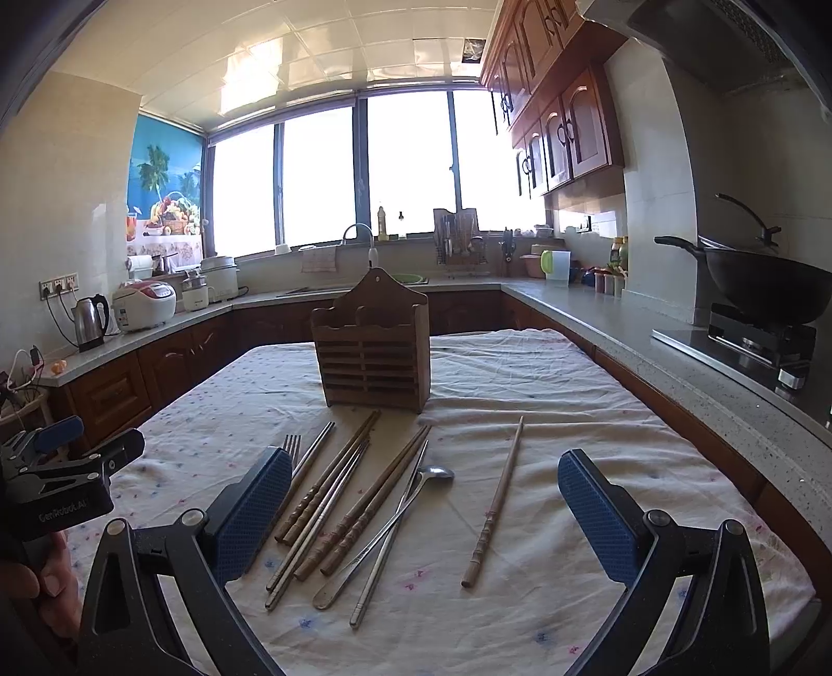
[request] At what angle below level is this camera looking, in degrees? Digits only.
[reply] 15
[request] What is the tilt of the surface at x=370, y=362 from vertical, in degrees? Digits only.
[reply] 0
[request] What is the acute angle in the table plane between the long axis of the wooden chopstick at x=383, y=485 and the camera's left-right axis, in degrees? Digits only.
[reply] 38
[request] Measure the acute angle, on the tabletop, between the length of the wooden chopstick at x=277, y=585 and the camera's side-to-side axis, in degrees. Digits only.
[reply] 78
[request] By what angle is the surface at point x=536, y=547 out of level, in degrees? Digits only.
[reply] 0
